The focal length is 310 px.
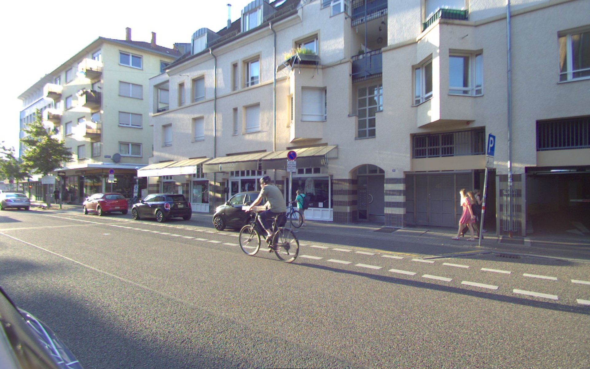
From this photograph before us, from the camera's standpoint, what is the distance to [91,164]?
32271mm

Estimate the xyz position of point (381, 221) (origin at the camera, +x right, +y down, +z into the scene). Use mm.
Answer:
(4374, 1771, 14710)

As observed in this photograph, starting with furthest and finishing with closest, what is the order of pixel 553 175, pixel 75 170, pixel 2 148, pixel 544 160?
pixel 2 148 → pixel 75 170 → pixel 553 175 → pixel 544 160

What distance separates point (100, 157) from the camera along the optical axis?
101ft

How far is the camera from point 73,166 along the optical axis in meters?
35.4

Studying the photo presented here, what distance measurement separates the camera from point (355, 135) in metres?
14.0

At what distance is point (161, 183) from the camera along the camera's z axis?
79.7 feet

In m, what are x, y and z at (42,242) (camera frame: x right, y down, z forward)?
(-6.96, 1.61, 8.62)

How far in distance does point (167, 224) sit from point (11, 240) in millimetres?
6392

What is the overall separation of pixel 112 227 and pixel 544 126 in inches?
660

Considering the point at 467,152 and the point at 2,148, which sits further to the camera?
the point at 2,148

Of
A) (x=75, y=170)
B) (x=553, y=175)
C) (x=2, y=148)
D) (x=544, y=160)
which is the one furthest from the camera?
(x=2, y=148)

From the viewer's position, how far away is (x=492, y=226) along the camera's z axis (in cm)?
1280

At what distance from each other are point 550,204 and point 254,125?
19429 mm

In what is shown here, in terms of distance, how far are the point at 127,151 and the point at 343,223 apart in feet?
89.3

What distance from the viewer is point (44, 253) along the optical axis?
23.2ft

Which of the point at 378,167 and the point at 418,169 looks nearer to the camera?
the point at 418,169

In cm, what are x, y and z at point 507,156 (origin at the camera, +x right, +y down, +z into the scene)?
(742, -88, 1049)

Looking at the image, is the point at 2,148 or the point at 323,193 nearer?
the point at 323,193

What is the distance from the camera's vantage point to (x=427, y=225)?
1336cm

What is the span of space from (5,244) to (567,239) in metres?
16.3

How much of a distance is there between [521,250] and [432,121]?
206 inches

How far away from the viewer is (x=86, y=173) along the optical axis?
3293cm
